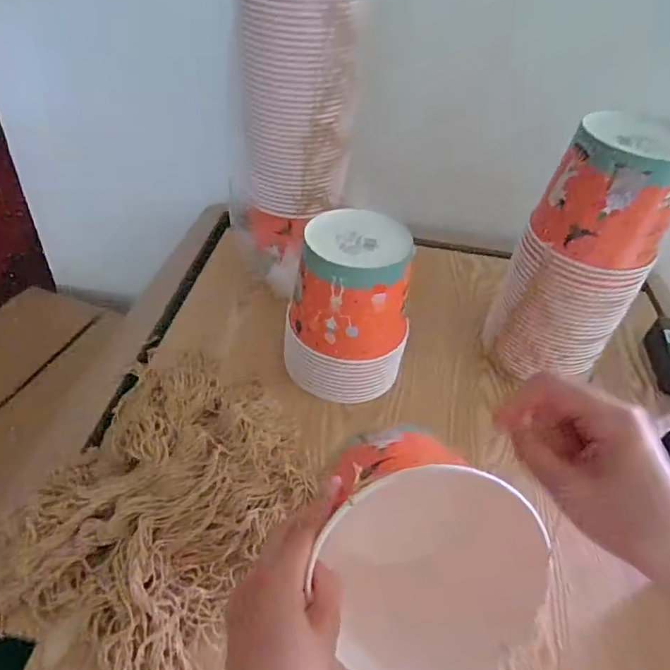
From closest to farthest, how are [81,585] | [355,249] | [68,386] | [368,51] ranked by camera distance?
[81,585] < [355,249] < [68,386] < [368,51]

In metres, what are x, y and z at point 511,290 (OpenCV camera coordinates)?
(0.247, -0.062, 0.718)

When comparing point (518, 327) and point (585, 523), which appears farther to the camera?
point (518, 327)

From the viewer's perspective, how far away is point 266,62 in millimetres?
670

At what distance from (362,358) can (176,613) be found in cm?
34.0

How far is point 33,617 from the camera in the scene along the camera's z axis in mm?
467

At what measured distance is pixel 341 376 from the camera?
677mm

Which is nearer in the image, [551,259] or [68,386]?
[551,259]

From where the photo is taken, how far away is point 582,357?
2.377ft

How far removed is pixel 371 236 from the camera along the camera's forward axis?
633 mm

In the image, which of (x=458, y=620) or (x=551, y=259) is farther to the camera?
(x=551, y=259)

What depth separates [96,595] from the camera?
1.519 ft

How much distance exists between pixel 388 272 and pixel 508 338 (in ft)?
0.824

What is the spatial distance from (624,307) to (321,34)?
0.521 metres

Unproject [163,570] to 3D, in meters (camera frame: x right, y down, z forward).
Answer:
(-0.159, 0.218, 0.478)

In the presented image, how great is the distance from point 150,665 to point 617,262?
0.656 m

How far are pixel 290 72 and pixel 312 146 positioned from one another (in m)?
0.098

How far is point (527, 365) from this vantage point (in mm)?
736

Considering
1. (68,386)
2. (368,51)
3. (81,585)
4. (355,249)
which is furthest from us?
(368,51)

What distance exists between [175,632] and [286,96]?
2.082ft

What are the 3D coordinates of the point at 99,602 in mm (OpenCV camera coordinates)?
(-211, 239, 461)

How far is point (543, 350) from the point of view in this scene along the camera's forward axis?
0.712m

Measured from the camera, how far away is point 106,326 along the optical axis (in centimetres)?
78.4
